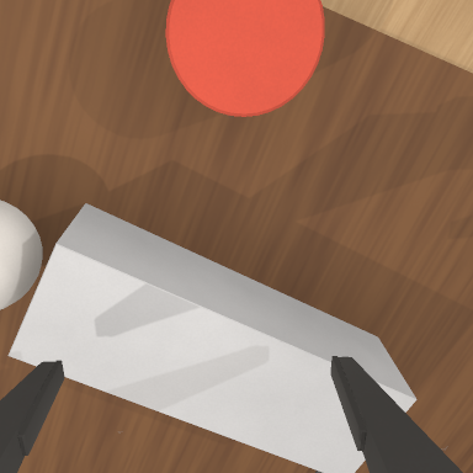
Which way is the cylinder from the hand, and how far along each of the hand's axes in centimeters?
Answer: Right by 1.4 centimeters, up by 9.3 centimeters, forward by 2.7 centimeters.
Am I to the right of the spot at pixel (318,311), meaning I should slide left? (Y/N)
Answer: N.
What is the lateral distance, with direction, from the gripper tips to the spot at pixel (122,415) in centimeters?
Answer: Left by 4.0 centimeters.
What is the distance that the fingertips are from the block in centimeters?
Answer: 1.6 centimeters.
